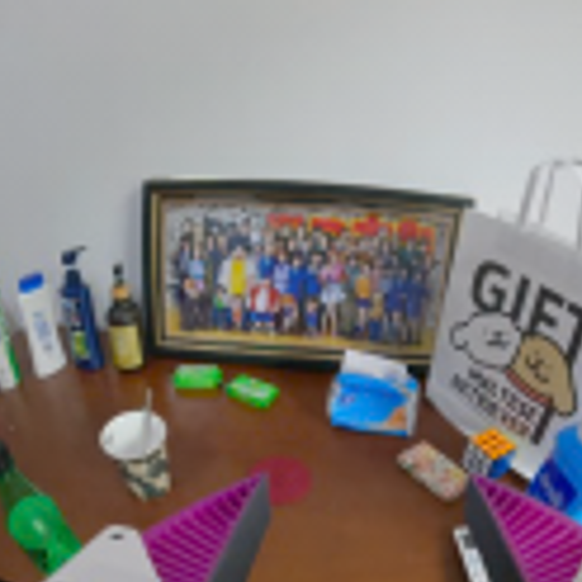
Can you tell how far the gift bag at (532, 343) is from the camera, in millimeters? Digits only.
492
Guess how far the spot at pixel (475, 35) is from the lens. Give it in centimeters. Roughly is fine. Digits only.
62
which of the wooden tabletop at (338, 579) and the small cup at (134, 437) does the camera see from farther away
small cup
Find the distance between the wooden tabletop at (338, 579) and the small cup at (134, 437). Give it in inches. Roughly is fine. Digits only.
13
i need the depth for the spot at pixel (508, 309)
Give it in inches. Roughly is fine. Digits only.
21
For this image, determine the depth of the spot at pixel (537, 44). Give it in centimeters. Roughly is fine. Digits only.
60
